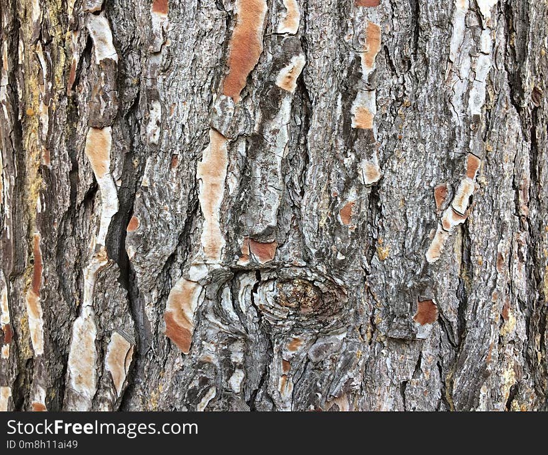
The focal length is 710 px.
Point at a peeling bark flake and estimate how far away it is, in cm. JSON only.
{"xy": [212, 193], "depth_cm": 59.4}
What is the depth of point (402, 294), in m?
0.605
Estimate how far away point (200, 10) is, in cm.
58.6
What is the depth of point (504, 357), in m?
0.629
